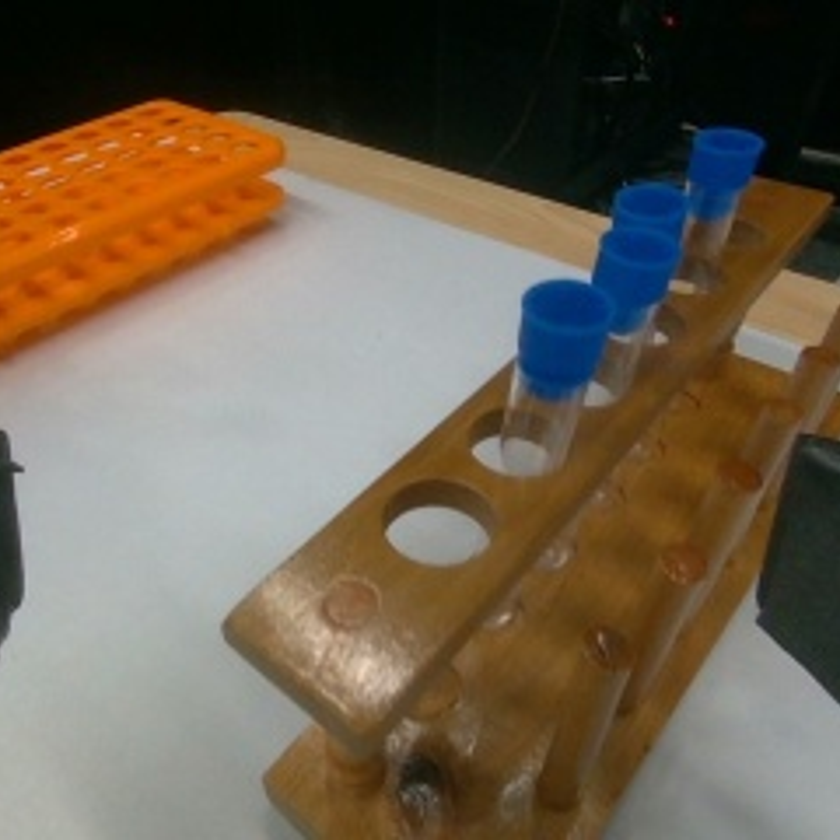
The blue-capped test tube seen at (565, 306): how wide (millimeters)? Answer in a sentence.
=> To grasp the blue-capped test tube seen at (565, 306), the gripper must open about 13 mm.
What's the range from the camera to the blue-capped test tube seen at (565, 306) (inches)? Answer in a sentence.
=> In this image, the depth of the blue-capped test tube seen at (565, 306) is roughly 6 in.
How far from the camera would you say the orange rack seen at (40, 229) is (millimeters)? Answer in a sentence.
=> Seen from the camera, the orange rack seen at (40, 229) lies at a depth of 354 mm.
